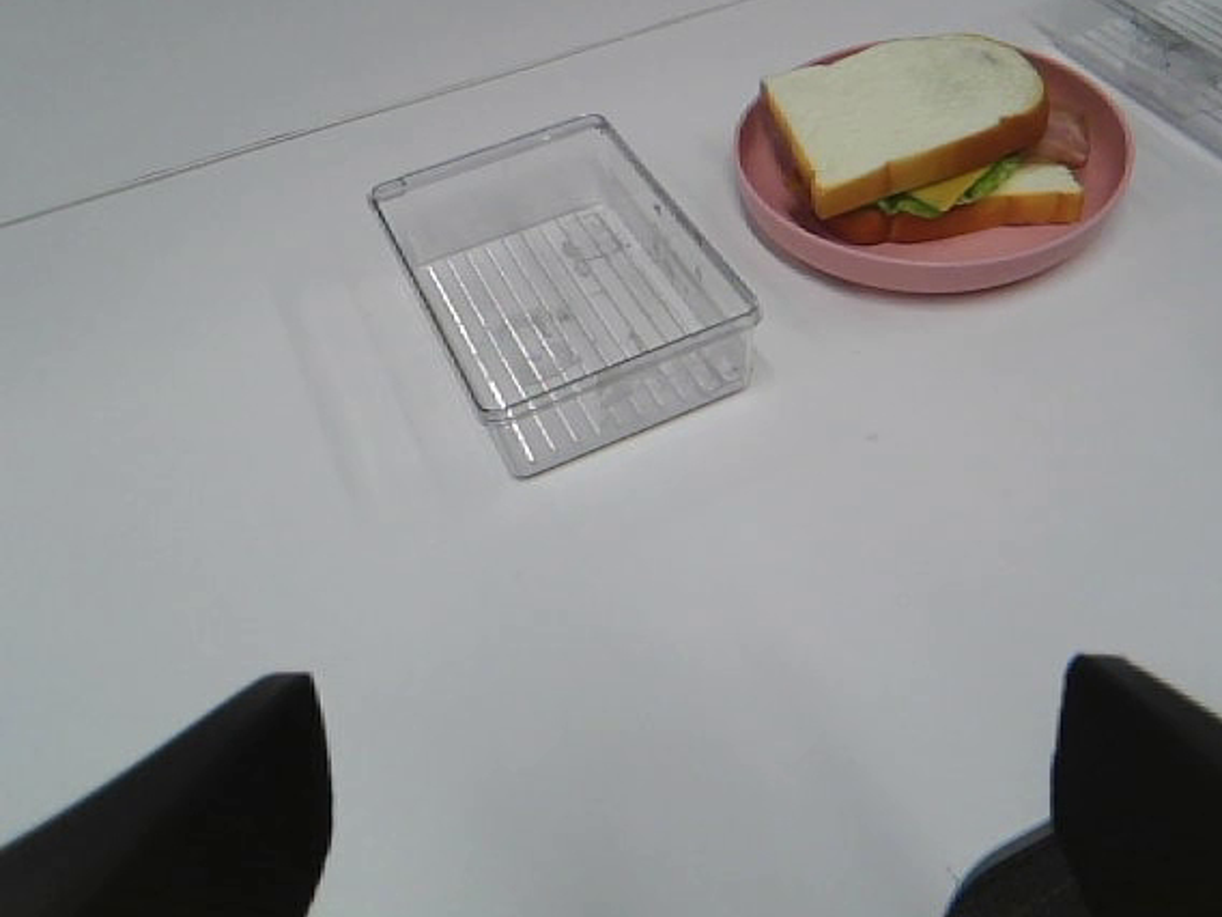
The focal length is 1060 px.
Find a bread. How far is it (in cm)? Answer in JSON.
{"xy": [896, 117], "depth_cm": 53.9}
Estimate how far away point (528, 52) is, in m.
0.724
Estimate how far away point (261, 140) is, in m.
0.675
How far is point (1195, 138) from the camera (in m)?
0.604
